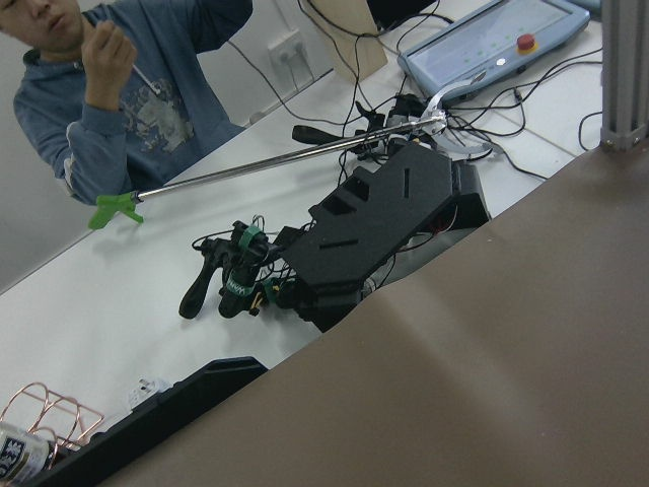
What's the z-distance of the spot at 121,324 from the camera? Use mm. It's roughly 860 millimetres from the lens.
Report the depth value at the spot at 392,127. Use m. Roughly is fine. 0.79 metres or so.
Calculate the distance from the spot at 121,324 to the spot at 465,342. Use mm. Roughly 647 millimetres in a straight line.
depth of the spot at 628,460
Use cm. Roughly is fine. 36 centimetres.
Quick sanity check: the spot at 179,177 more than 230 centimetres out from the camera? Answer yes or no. No.
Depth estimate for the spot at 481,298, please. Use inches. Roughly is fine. Looks like 19 inches.
